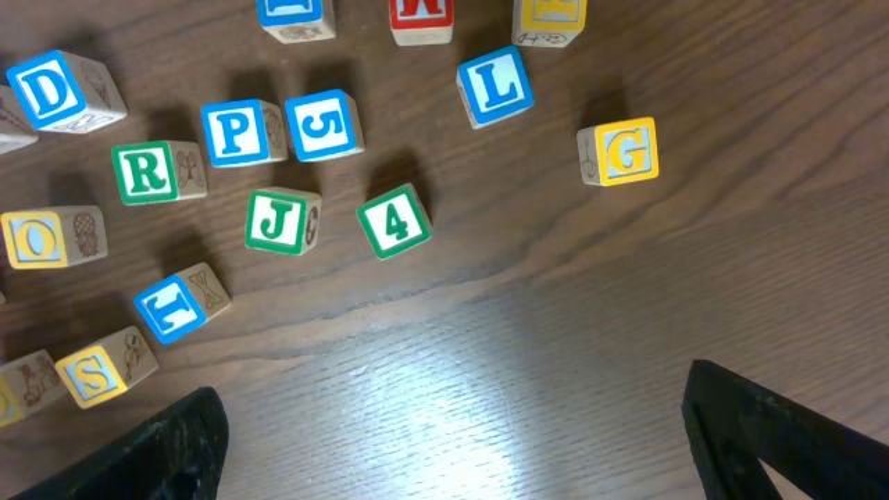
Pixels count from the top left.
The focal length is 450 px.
Does hugging the right side of the frame give less or more clearance from the wooden block @ (53, 236) than hugging the left side? Return JSON. -> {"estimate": "more"}
A hand reaching in from which edge of the photo is less likely to knock the green-faced cube @ (159, 167), left or right? Return JSON. -> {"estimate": "right"}
If you covered the right half of this photo with your hand, would most of the wooden block @ (53, 236) still be visible? Return JSON. -> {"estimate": "yes"}
